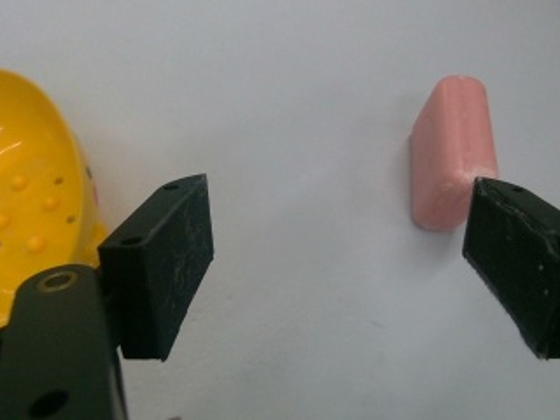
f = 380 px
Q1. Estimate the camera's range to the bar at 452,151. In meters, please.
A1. 0.183 meters

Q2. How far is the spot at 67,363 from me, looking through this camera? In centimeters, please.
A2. 5.7 centimeters

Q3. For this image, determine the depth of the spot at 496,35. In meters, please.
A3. 0.302 meters

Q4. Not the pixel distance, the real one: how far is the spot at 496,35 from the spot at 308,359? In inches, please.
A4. 11.8 inches

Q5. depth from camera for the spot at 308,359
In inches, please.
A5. 7.3 inches

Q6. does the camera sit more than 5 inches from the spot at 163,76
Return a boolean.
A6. true

